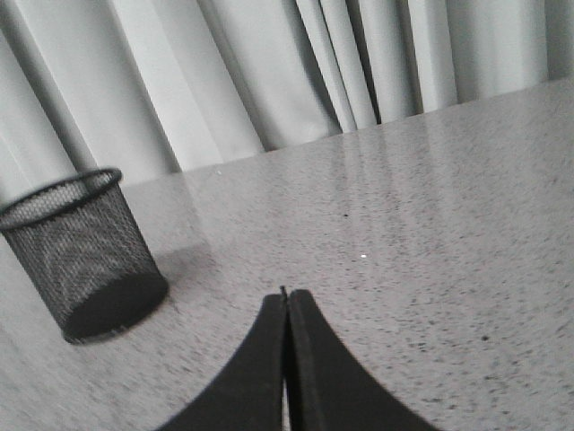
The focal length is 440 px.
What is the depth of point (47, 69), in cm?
61.8
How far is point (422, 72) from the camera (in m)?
0.56
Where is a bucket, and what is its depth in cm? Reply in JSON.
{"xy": [85, 252], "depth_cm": 28.7}
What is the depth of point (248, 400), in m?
0.07
